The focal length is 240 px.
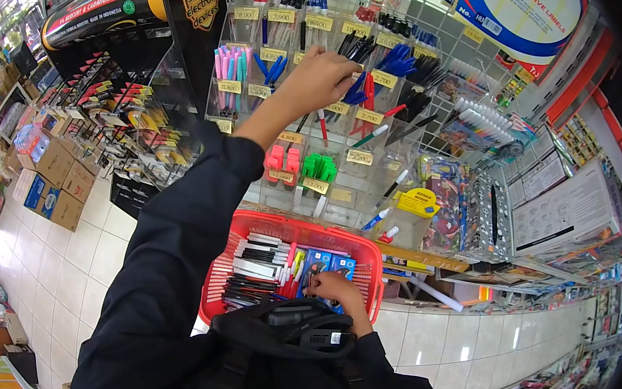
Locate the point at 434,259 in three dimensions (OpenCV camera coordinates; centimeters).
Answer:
(33.5, 17.1, 56.3)

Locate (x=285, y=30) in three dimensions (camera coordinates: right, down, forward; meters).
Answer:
(-0.045, -0.340, 0.406)

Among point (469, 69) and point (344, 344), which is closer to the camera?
point (344, 344)

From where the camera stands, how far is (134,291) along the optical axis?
0.560 ft

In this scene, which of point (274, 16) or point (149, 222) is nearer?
point (149, 222)

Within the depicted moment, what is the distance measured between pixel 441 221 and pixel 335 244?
0.974ft

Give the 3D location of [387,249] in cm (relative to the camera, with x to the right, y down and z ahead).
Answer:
(19.3, 13.4, 56.3)

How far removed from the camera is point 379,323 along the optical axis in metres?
1.355

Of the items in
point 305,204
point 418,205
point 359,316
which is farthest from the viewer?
point 305,204

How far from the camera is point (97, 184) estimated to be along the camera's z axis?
1381 mm

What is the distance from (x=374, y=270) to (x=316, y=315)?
0.683 ft

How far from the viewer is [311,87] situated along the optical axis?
30.5 centimetres

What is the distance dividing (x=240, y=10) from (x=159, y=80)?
251 mm

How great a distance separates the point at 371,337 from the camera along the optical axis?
43.0 cm

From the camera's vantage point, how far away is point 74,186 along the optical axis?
1.164 m

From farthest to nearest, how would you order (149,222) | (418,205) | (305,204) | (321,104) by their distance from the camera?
(305,204), (418,205), (321,104), (149,222)

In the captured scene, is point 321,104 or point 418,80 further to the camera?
point 418,80

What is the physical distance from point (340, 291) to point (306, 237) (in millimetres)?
220

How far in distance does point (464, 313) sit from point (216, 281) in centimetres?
171.9

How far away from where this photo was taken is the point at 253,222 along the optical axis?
65.4cm

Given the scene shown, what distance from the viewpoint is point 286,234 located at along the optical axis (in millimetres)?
666

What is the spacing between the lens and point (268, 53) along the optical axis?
1.305 ft

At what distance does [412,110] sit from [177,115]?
525 mm
